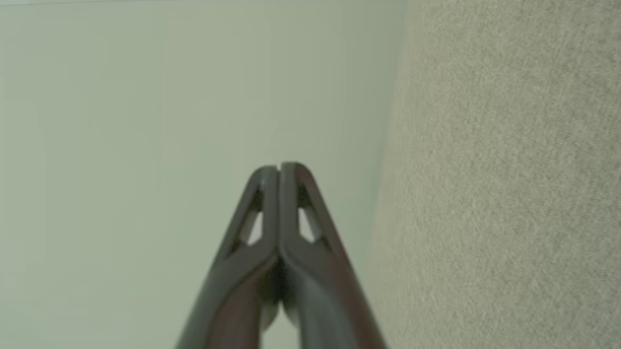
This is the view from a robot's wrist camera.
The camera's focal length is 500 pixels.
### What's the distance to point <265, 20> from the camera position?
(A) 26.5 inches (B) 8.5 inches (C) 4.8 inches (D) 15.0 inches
A

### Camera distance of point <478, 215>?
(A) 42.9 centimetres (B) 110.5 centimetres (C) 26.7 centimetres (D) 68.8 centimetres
C

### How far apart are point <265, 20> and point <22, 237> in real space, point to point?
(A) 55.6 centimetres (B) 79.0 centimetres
A

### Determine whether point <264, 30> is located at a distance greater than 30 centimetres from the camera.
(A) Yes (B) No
A

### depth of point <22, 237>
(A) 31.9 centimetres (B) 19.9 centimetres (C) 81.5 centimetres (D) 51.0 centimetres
C

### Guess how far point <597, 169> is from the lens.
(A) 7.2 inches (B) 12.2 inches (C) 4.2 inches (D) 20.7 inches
A

